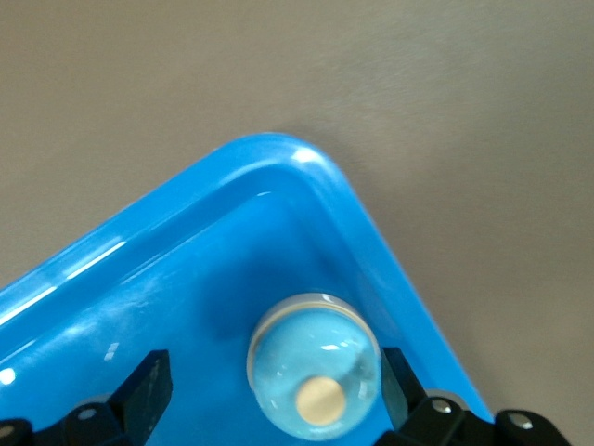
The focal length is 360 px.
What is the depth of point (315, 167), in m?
0.148
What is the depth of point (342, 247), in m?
0.161
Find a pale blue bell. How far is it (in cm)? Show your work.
Location: (314, 364)
Edges: (259, 403), (370, 330)
Apparent size = sqrt((370 - 259)^2 + (403 - 330)^2) = 133 px
True size: about 5.5 cm
Depth = focal length * true size / apparent size = 360 * 5.5 / 133 = 14.9 cm
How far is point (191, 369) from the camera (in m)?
0.184
